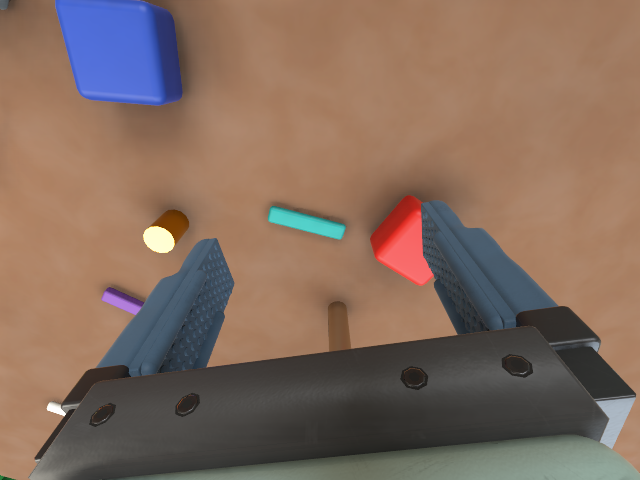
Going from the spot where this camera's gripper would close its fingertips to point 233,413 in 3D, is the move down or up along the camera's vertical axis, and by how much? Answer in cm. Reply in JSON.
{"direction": "down", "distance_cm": 2.9}

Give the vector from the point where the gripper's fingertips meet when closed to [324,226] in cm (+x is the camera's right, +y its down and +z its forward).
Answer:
(0.3, -1.4, 9.8)

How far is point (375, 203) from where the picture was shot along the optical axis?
0.248 m

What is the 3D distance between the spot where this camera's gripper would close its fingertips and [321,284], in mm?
138

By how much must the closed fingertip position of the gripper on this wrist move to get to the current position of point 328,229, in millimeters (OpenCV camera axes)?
(6, -11, 99)

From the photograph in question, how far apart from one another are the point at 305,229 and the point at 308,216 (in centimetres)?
1.1

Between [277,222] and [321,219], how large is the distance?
3.5cm

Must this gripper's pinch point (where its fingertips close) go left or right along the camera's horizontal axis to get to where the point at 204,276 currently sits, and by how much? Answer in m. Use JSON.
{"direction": "left", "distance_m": 0.046}

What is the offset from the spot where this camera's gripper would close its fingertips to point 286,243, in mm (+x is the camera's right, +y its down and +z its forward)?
(-28, 0, 112)

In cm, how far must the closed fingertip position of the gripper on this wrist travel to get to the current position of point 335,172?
9.9

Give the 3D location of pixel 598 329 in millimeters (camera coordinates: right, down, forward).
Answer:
(273, 88, 312)

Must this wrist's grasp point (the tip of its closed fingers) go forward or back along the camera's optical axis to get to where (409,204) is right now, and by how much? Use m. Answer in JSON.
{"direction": "forward", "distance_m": 0.074}

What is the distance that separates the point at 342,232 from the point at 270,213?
58 millimetres

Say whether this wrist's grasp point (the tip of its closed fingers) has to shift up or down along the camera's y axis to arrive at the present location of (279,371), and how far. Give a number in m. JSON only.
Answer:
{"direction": "down", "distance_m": 0.024}

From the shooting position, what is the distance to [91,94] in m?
0.180

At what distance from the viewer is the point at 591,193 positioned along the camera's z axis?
244mm

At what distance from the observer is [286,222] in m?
0.250

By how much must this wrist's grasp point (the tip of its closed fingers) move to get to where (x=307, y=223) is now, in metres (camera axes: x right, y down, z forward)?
(-0.010, -0.016, 0.096)

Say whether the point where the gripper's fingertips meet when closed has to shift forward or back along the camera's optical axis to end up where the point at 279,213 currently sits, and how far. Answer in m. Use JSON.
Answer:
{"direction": "forward", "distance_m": 0.092}

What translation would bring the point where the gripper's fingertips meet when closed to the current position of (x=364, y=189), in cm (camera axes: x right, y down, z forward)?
(3.3, -4.1, 8.9)
